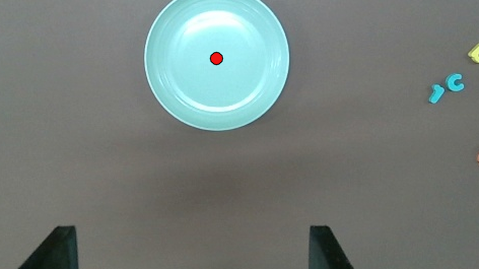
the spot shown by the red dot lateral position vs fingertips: Right by 0.006 m.
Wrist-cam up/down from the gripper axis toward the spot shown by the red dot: Up.
